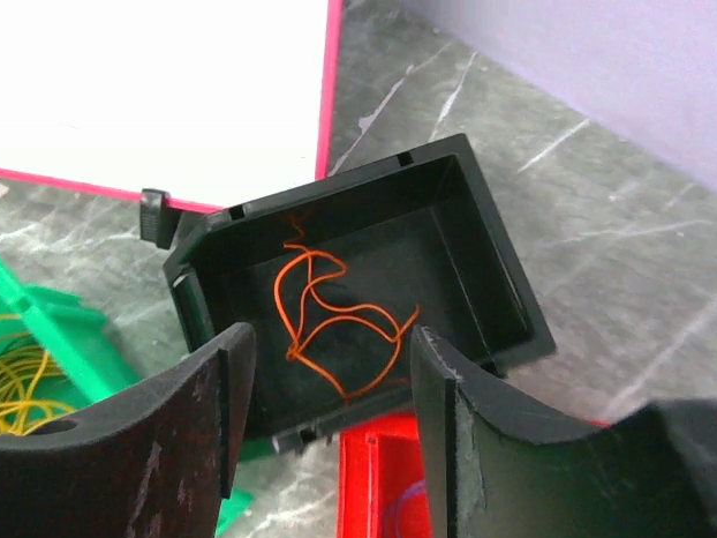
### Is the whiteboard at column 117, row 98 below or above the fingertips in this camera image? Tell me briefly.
In the camera image, the whiteboard at column 117, row 98 is above the fingertips.

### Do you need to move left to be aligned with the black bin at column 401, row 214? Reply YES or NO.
NO.

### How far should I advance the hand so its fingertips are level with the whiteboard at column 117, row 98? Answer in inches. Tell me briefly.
6.5 inches or so.

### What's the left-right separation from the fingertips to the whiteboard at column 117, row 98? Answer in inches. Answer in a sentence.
That's 4.8 inches to the left.

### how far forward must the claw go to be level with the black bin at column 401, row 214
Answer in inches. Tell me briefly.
6.2 inches ahead.

